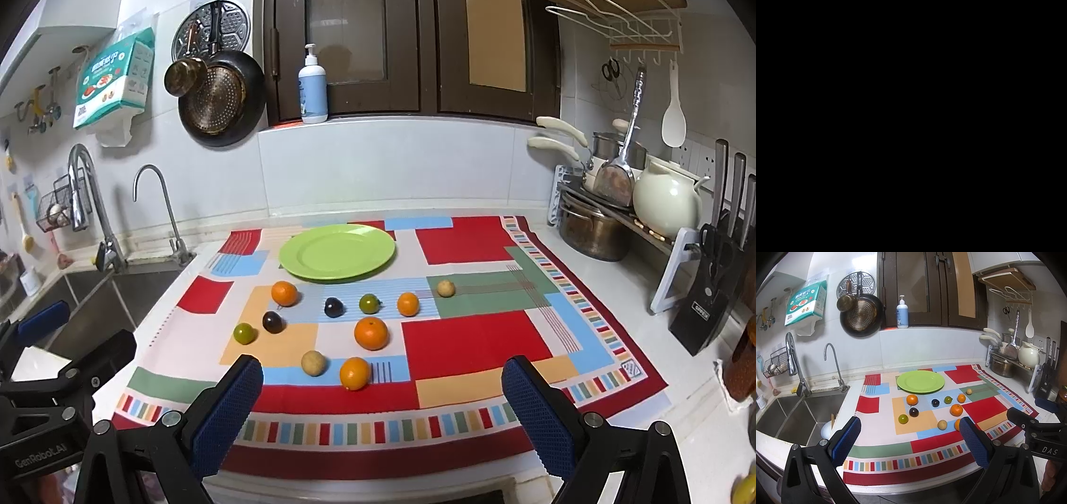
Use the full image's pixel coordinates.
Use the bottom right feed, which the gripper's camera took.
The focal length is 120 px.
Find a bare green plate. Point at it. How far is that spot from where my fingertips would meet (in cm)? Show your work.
Where the fingertips would meet: pixel (909, 414), depth ≈ 13.1 cm
Bare green plate: pixel (921, 382), depth ≈ 56.1 cm
Ahead = object depth - fingertip depth = 56.1 - 13.1 = 43.0 cm
Right of the fingertips ≈ 5.2 cm
Down from the fingertips ≈ -4.3 cm
Straight-line distance = sqrt(ahead^2 + right^2 + down^2) = sqrt(43.0^2 + 5.2^2 + (-4.3)^2) = 43.5 cm
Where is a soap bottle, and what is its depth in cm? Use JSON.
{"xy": [902, 313], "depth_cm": 52.6}
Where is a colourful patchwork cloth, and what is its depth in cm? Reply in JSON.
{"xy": [981, 411], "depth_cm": 36.1}
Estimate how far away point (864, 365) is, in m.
0.62
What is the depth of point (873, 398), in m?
0.46
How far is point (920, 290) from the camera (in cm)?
53.9
